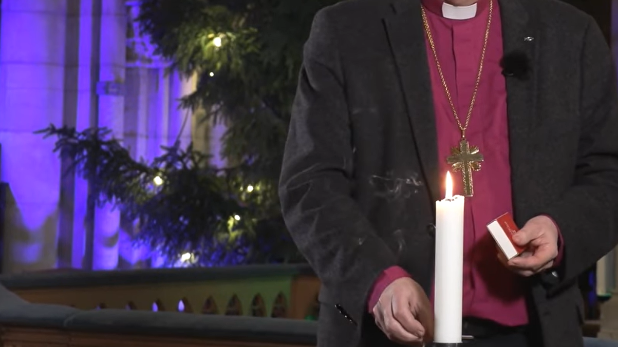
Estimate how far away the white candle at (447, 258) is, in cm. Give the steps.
Opposite edges: (450, 173), (447, 346)
Physical size ≈ 21.3 cm
Size in the image = √((450 − 447)² + (346 − 173)²) = 173 px
Focal length ≈ 2710 px
Distance from the camera = focal length × physical size / size in the image = 2710 × 21.3 / 173 = 333.7 cm
